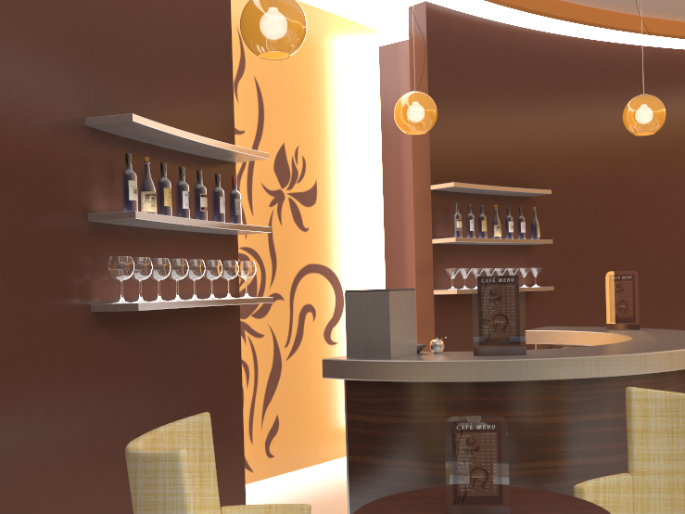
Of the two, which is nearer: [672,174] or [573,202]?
[573,202]

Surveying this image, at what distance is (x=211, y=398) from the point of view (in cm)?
481

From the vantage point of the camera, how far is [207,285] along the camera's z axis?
4.82 meters

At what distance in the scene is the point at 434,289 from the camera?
680 cm

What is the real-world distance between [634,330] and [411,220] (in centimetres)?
280

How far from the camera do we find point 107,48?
161 inches

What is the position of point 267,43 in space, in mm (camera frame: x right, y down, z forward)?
(-326, -929, 3640)

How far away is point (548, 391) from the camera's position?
12.5 ft

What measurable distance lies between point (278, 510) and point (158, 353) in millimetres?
1682

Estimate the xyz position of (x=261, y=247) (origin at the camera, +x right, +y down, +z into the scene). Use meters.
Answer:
(-0.62, -0.07, 6.36)

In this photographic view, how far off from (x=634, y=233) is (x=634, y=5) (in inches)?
85.3

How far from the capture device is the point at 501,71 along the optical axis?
294 inches

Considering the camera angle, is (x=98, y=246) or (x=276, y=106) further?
(x=276, y=106)

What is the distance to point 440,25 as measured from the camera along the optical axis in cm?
700

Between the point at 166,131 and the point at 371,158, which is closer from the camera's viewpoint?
the point at 166,131

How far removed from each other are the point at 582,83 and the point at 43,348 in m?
6.12

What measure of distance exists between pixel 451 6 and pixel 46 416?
5.22 metres

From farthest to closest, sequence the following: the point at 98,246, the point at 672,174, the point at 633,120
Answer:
the point at 672,174, the point at 633,120, the point at 98,246

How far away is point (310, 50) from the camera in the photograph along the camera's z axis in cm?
689

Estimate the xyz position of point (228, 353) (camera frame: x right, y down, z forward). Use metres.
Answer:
(-0.69, 0.59, 4.97)

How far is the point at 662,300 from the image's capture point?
827 centimetres

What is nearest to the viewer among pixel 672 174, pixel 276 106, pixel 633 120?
pixel 633 120

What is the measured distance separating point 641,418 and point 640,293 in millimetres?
5260
